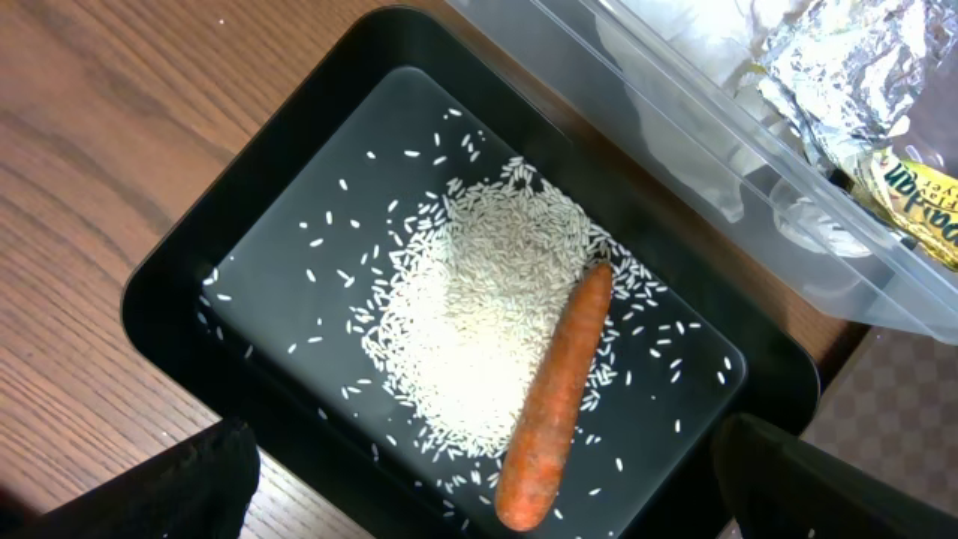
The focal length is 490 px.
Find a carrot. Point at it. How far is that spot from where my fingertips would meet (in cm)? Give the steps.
Where the fingertips would meet: at (477, 442), depth ~ 9.5 cm
Carrot: at (530, 478), depth ~ 22.3 cm
Forward = object depth - fingertip depth = 22.3 - 9.5 = 12.8 cm
Right of the fingertips ~ 2.3 cm
Down from the fingertips ~ 6.2 cm
Straight-line distance = sqrt(forward**2 + right**2 + down**2) = sqrt(12.8**2 + 2.3**2 + 6.2**2) = 14.4 cm
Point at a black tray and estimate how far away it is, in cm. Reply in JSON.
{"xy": [400, 65], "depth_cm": 24.0}
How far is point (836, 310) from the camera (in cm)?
24.7
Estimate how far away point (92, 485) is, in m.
0.24
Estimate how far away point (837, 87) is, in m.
0.20
